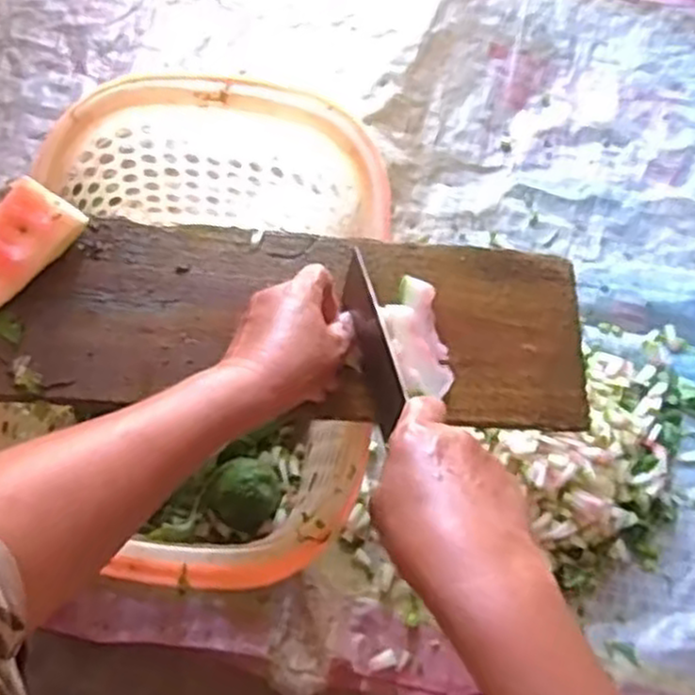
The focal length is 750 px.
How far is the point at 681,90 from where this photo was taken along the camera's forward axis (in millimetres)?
990

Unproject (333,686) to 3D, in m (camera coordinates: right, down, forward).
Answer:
(-0.019, 0.304, 0.703)

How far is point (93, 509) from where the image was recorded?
0.324 meters

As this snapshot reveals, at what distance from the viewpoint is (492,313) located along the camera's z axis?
59.1cm

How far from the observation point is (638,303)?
2.865ft

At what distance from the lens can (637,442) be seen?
2.636 feet

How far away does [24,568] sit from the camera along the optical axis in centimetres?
29.1

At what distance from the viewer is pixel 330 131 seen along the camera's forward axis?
632 millimetres

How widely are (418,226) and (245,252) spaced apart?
0.349m

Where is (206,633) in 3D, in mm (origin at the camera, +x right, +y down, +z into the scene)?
(-130, 255, 674)

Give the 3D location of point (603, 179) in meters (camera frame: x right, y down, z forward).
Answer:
(0.282, -0.195, 0.925)

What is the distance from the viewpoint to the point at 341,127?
2.068 feet

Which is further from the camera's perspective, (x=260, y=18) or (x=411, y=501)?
(x=260, y=18)

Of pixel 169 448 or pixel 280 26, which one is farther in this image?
pixel 280 26

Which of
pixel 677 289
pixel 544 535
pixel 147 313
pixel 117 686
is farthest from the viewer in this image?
pixel 677 289

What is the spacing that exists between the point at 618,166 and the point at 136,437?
0.756m

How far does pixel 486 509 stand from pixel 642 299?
1.825 feet

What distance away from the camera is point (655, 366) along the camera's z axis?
85.2 cm

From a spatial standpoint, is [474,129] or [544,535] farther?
[474,129]

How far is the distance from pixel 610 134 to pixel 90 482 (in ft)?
2.679

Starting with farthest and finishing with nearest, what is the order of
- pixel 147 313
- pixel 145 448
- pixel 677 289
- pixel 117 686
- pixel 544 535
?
pixel 677 289 → pixel 544 535 → pixel 117 686 → pixel 147 313 → pixel 145 448

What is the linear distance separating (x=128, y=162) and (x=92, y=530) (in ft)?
1.481

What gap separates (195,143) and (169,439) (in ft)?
1.322
